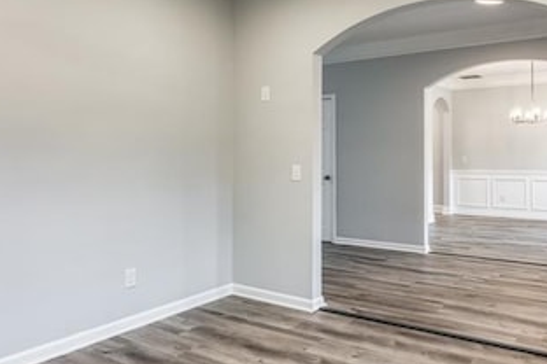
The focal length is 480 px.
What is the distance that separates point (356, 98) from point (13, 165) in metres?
4.35

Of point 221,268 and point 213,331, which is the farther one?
point 221,268

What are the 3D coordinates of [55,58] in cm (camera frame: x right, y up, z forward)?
(-130, 77, 309)

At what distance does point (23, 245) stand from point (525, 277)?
420cm

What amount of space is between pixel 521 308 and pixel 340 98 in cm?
370

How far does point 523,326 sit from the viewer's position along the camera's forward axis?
3240mm

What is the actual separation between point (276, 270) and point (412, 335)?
1244 millimetres

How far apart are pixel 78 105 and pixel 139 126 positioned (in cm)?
45

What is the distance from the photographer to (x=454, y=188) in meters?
9.37

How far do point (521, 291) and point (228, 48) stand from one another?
334 cm

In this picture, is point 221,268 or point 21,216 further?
point 221,268

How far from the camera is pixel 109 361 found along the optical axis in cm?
311

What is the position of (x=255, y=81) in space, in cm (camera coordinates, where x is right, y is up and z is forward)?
(-13, 86, 405)

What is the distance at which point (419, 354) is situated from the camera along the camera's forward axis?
291 centimetres

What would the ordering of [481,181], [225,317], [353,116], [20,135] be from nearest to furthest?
[20,135]
[225,317]
[353,116]
[481,181]

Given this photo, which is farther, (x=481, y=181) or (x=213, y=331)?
(x=481, y=181)

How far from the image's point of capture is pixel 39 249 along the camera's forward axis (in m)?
3.11

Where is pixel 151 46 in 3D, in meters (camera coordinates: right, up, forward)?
(-0.86, 1.00, 3.59)

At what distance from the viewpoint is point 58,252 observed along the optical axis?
3.21 m

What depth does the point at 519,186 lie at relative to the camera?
8545 millimetres

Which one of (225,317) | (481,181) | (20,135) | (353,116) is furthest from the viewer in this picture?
(481,181)

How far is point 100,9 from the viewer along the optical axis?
10.8 ft

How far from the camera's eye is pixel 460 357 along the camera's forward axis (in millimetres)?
2826
